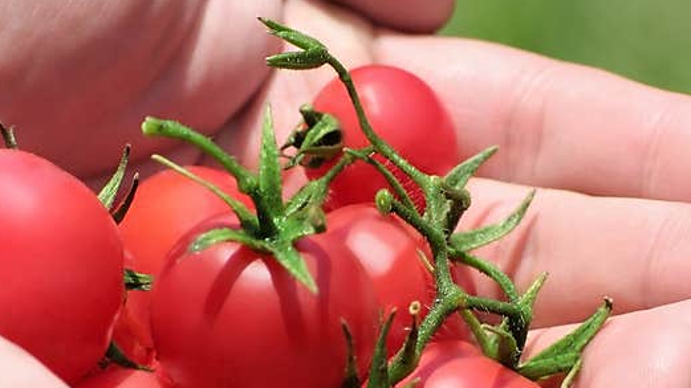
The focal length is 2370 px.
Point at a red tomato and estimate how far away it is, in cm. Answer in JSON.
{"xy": [9, 254], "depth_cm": 29.4}
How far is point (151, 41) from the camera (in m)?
0.373
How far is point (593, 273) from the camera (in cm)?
35.6
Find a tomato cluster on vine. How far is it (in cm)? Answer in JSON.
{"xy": [265, 307], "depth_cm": 29.0}
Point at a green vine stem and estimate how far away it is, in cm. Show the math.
Position in the image: (439, 233)
Opposite edges: (264, 19), (553, 374)
Apparent size = √((553 - 264)² + (374 - 19)²) = 458 px
Real size ≈ 6.3 cm
Depth = focal length × real size / apparent size = 2370 × 6.3 / 458 = 32.6 cm
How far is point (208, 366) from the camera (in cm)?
29.3
